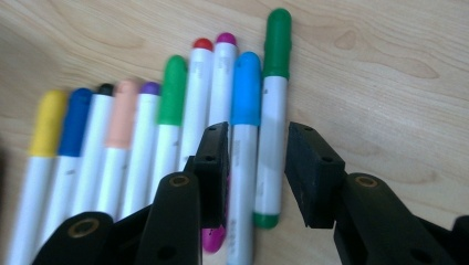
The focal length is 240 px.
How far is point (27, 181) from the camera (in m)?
0.16
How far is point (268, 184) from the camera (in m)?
0.14
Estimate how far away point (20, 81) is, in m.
0.19
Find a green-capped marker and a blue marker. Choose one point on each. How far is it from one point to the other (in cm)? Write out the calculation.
Green-capped marker: pixel (278, 45), depth ≈ 14.7 cm
Blue marker: pixel (58, 202), depth ≈ 15.3 cm
Gap in the image plane ≈ 17.1 cm
Depth gap = 15.3 - 14.7 = 0.6 cm
Straight-line distance = √(gap in the image plane² + depth gap²) = √(17.1² + 0.6²) = 17.1 cm
